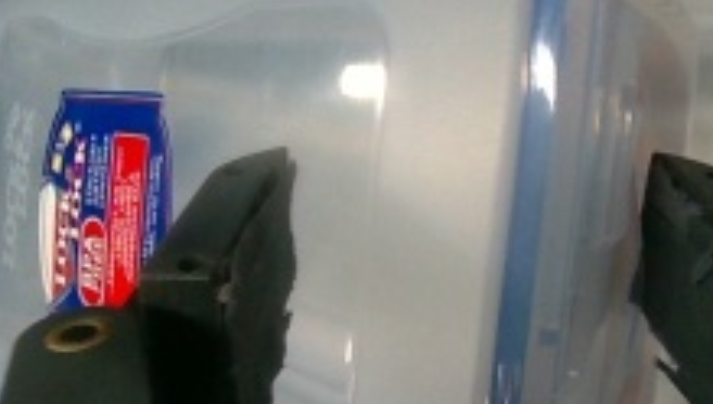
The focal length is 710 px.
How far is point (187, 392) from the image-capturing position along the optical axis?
0.245 ft

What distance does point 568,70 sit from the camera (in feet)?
0.244

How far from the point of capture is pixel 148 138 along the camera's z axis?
14.7 centimetres

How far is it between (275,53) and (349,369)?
1.89 inches

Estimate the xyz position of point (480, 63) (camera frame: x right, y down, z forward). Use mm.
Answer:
(14, -16, 81)

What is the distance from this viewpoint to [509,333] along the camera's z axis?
0.080m

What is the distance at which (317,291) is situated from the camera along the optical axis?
0.100 metres

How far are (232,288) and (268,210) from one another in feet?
0.053

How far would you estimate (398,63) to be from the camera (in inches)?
3.50

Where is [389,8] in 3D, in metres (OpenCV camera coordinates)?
(0.004, -0.025, 0.090)

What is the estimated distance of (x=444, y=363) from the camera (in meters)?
0.086

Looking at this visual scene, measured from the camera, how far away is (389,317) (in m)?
0.091

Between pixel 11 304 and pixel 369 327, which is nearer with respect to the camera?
pixel 369 327

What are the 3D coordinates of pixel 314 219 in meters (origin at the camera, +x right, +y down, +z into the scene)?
(-0.006, 0.002, 0.100)

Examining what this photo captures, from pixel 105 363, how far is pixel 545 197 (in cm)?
4.7

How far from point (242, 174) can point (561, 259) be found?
42mm

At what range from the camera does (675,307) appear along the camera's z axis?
8.6 cm

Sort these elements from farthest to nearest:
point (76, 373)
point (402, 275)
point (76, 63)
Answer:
point (76, 63) → point (402, 275) → point (76, 373)

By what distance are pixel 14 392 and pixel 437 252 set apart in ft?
0.153

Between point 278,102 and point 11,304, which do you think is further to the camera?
point 11,304

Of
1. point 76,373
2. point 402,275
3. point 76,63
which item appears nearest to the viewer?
point 76,373

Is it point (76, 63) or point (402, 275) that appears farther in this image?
point (76, 63)

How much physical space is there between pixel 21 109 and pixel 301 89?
0.393 ft
